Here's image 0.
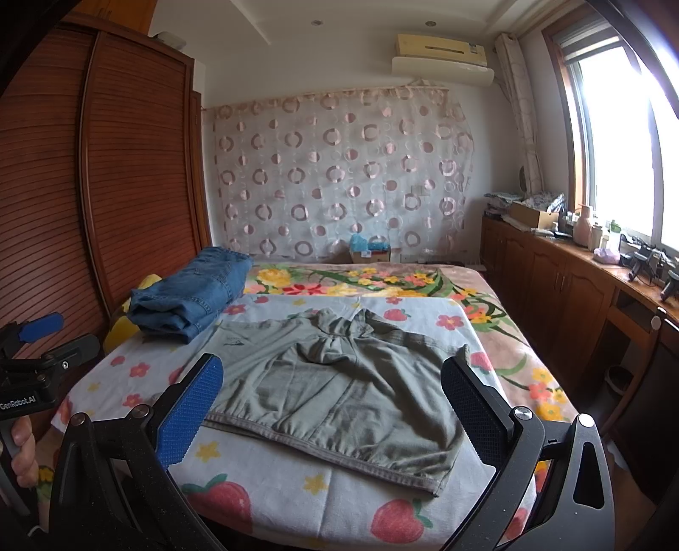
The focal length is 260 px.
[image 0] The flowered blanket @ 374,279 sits 142cm from the camera.
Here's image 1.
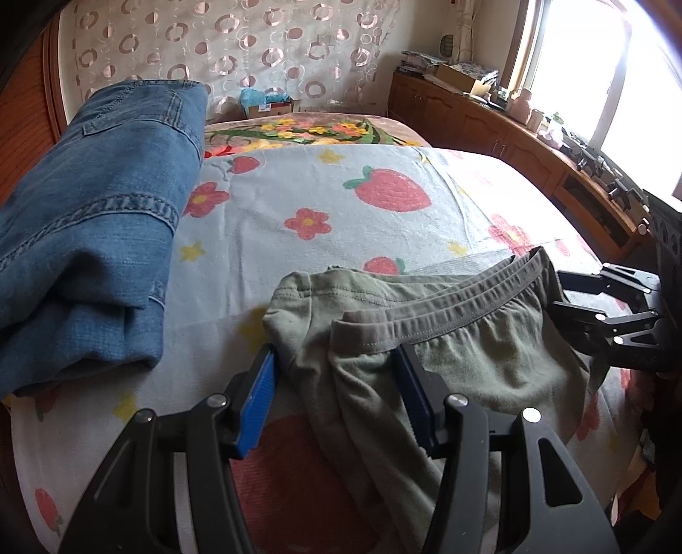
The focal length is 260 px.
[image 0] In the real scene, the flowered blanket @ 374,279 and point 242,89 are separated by 208cm, point to point.
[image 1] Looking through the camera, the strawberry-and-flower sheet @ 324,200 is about 21cm away.
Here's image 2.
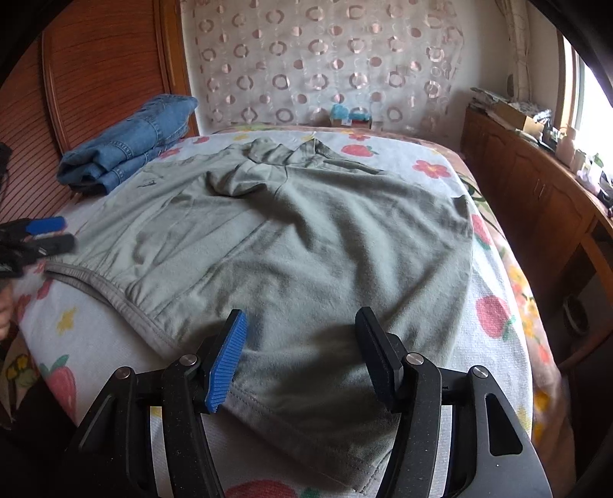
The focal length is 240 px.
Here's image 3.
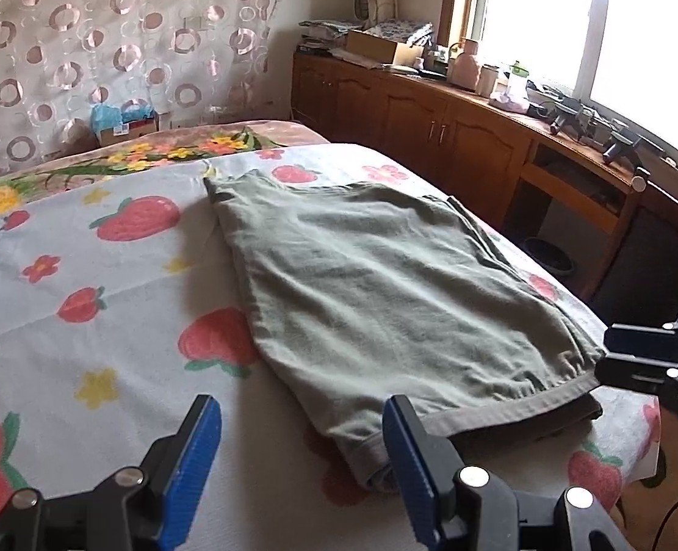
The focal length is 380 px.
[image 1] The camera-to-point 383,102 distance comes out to 175cm.
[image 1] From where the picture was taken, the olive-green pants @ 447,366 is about 11cm away.
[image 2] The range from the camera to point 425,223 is 18cm.
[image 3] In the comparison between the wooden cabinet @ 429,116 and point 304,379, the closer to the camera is point 304,379.
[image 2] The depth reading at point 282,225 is 18cm.
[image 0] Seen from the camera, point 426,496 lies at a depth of 17cm.
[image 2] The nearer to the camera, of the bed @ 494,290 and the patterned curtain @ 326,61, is the bed.
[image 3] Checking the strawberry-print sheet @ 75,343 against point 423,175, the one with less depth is the strawberry-print sheet @ 75,343.
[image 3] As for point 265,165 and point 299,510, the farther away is point 265,165.
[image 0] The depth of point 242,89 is 182cm.
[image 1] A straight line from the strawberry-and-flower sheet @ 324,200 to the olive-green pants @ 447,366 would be 16cm long.
